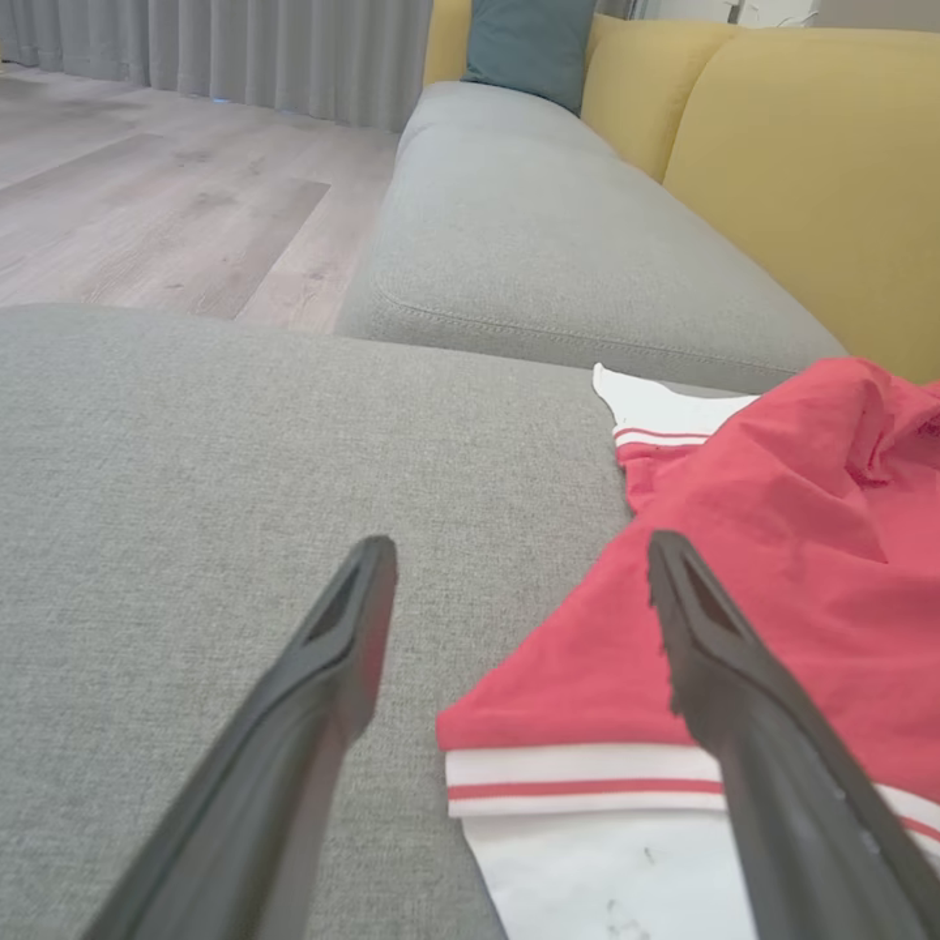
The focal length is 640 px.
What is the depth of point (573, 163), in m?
1.157
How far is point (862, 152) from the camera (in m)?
0.795
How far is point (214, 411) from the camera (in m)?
0.306
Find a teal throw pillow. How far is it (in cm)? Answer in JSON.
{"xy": [526, 41], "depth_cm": 227.7}
